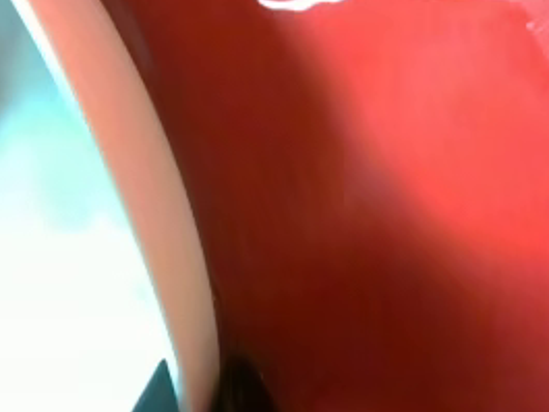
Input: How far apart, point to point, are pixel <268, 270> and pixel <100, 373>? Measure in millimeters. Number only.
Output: 39
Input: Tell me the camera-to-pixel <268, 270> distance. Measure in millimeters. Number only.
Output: 90
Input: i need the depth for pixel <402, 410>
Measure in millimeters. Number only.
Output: 89
